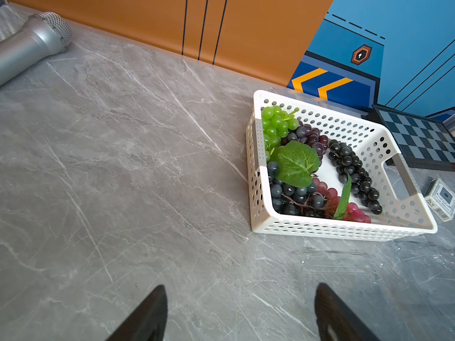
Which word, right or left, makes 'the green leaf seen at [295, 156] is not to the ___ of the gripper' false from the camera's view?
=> Right
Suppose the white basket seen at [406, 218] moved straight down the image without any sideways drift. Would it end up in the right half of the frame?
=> Yes
